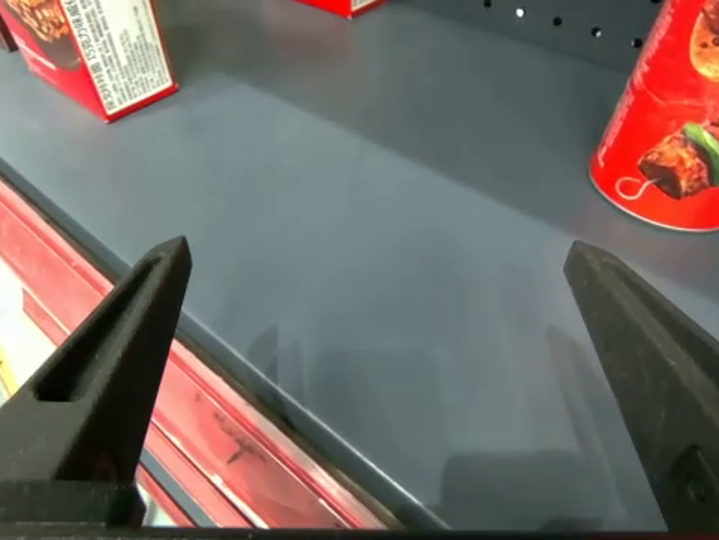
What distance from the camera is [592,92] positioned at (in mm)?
289

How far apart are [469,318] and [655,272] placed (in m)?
0.084

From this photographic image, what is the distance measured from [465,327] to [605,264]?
89 millimetres

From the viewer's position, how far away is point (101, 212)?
0.780 ft

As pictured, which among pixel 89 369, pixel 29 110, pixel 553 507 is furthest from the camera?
pixel 29 110

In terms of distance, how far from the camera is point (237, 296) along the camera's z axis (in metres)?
0.205

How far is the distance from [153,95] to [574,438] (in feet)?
0.919

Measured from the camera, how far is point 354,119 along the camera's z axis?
0.278 m

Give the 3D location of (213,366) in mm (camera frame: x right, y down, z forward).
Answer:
(-57, 38, 191)

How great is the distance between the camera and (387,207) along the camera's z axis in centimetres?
23.6

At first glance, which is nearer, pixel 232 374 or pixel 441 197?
pixel 232 374

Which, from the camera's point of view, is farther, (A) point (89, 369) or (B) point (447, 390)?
(B) point (447, 390)

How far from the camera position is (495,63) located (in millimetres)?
313

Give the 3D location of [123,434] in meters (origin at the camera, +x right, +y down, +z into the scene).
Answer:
(-0.041, 0.028, 0.083)

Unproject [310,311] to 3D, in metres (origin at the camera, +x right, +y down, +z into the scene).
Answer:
(-0.020, 0.017, 0.201)

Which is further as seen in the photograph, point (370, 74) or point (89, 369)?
point (370, 74)

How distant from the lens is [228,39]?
33.9 cm

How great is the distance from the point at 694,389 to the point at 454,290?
0.128 m

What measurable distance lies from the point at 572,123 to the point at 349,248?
0.150 metres

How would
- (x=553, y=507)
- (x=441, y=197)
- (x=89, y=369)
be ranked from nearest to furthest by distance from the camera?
(x=89, y=369) → (x=553, y=507) → (x=441, y=197)

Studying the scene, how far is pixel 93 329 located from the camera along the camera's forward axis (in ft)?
0.290

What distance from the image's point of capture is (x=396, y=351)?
0.619 ft

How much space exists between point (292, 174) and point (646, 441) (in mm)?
199
